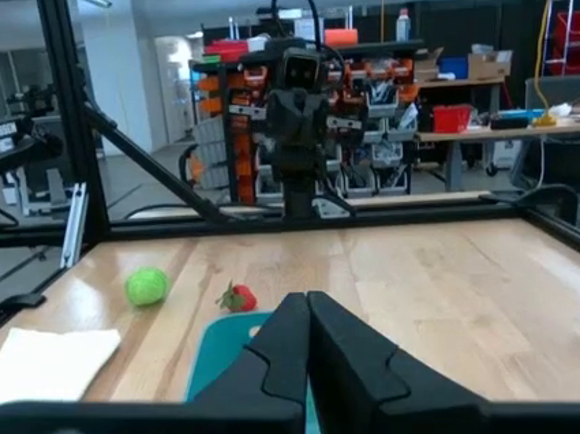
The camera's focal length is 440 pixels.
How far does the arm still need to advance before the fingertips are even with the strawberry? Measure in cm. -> about 35 cm
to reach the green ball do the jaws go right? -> no
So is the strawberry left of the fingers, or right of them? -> left
